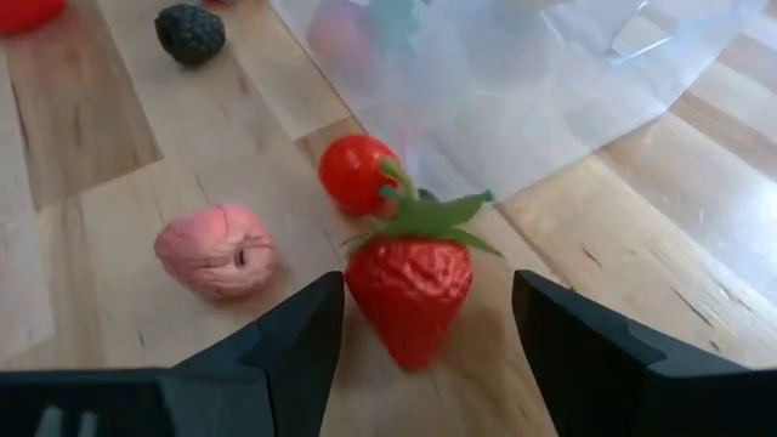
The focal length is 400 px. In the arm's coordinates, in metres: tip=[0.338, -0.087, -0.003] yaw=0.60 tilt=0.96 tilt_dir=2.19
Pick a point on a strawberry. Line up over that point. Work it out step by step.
Strawberry: pixel (408, 271)
Going straight down, the gripper lands at: (432, 287)
Gap right in the image ≈ -0.006 m
Gap up in the image ≈ -0.004 m
Image right, in the arm's axes = (cos(yaw), sin(yaw)) = (cos(0.60), sin(0.60)) = (0.825, 0.565)
Image up, in the arm's axes = (-sin(yaw), cos(yaw)) = (-0.565, 0.825)
Move = gap right · image right + gap up · image up = -0.006 · (0.825, 0.565) + (-0.004) · (-0.565, 0.825) = (-0.003, -0.007) m
New position = tip + move = (0.338, -0.087) + (-0.003, -0.007) = (0.335, -0.094) m
Length of the move = √((-0.003)² + (-0.007)²) = 0.008 m
Lined up to begin with (within 0.02 m)? 0.008 < 0.02, so yes
